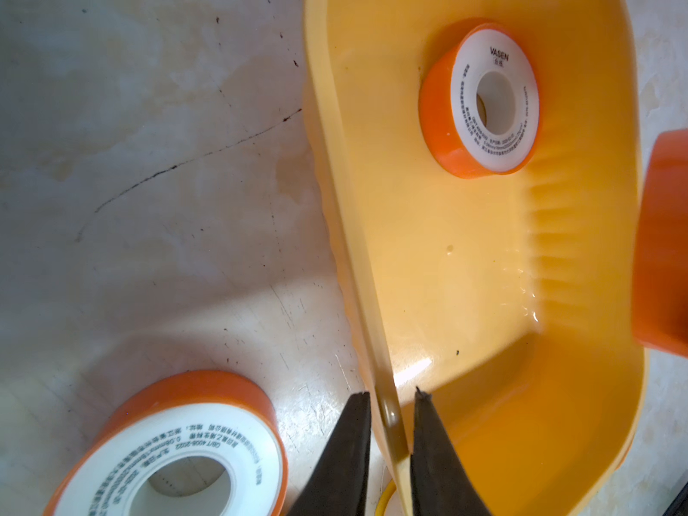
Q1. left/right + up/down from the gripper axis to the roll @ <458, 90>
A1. 35 millimetres right, 89 millimetres up.

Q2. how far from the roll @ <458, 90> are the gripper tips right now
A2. Around 134 millimetres.

